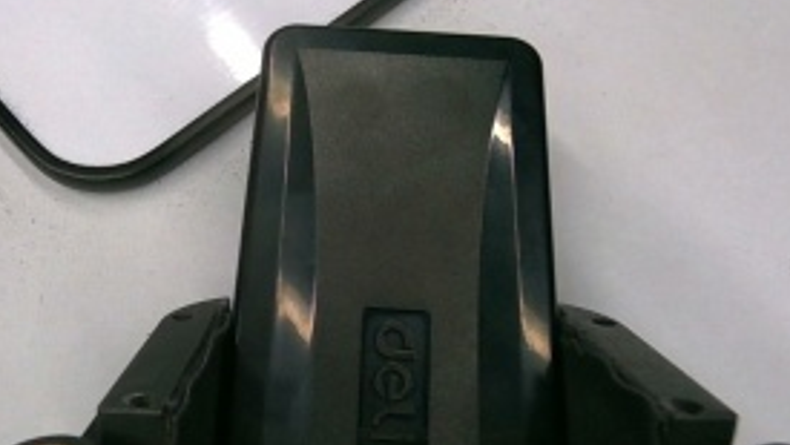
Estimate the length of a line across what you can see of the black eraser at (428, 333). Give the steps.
True size: about 4.1 cm
Edge pixels: (236, 333), (550, 333)
Apparent size = 550 - 236 = 314 px
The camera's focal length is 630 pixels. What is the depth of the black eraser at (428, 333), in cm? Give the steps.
Depth = focal length * true size / apparent size = 630 * 4.1 / 314 = 8.2 cm
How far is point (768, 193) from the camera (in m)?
0.128
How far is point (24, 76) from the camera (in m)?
0.131
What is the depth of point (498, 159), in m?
0.087
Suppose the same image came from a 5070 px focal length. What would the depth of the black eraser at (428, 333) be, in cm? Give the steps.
Depth = focal length * true size / apparent size = 5070 * 4.1 / 314 = 66.2 cm
